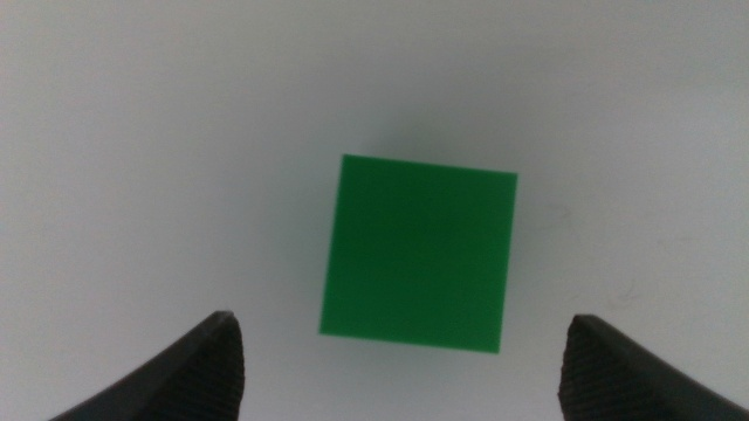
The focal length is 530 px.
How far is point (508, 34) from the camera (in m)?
0.195
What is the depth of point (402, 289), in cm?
14.4
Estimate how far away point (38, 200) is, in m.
0.191
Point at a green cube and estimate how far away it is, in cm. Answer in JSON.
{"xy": [414, 287], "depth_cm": 14.4}
